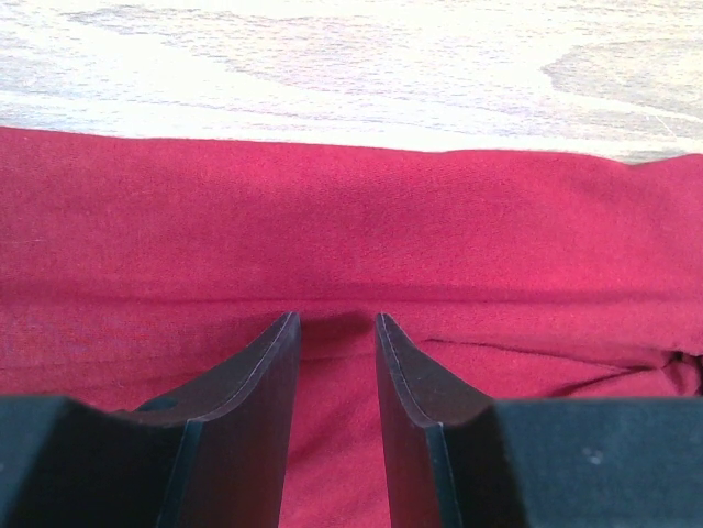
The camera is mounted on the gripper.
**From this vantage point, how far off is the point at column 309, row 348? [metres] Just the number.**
0.168

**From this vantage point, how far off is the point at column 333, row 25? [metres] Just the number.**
0.170

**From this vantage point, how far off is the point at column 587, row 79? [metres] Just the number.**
0.202

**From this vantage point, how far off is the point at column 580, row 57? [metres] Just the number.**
0.200

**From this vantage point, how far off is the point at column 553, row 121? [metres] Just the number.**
0.199

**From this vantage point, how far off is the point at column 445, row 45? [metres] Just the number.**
0.183

